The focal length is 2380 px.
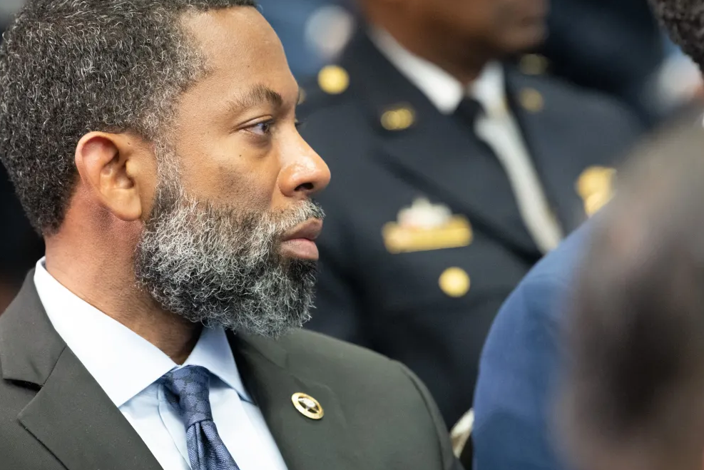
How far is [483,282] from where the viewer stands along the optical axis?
5.63m

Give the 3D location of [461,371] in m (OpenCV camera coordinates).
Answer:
(0.26, 0.32, 5.56)

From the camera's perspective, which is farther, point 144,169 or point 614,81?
point 614,81

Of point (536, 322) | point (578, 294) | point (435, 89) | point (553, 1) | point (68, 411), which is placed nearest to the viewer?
point (578, 294)

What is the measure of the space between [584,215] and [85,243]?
8.03 ft

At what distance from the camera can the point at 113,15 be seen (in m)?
3.61

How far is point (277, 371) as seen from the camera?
3840 mm

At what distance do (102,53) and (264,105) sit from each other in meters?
0.26

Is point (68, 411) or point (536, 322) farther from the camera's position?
point (536, 322)

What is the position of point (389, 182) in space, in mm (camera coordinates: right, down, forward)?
(92, -129, 5896)

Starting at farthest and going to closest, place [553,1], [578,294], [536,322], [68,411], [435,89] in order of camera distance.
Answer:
[553,1] → [435,89] → [536,322] → [68,411] → [578,294]

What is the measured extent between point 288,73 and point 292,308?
38 cm

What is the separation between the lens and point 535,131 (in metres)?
6.23

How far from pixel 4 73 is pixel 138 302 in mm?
437

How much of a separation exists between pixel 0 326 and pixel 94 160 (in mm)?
286

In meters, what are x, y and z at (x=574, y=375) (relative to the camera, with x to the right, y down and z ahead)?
(0.16, 0.10, 1.76)

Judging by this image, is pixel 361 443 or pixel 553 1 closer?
pixel 361 443

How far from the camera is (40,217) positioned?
377 cm

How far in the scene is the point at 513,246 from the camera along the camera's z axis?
582cm

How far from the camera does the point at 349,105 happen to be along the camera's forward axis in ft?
19.9

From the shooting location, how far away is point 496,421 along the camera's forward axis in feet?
13.0

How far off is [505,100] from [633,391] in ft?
15.7

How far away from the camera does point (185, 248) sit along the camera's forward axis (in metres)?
3.53
